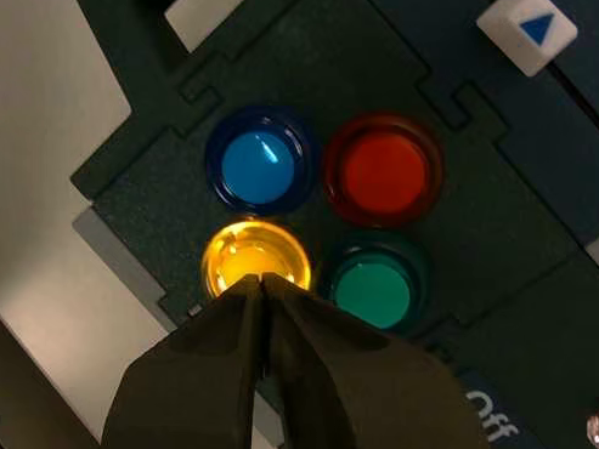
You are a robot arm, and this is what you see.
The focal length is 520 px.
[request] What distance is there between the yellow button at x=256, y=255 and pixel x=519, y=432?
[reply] 9.5 centimeters
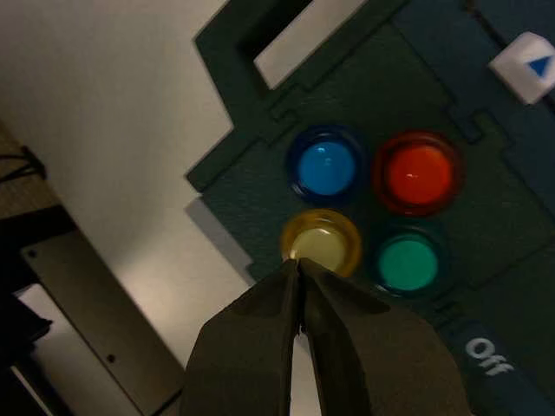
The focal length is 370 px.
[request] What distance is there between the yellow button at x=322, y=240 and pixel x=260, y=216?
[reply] 2.8 centimeters
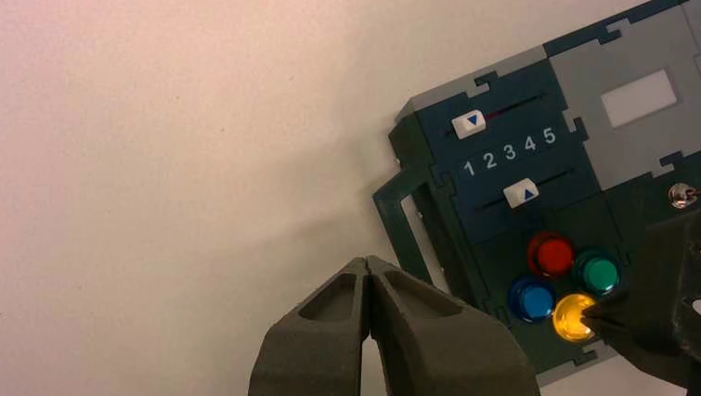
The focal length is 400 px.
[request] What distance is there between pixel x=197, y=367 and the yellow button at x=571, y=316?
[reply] 30.8 centimeters
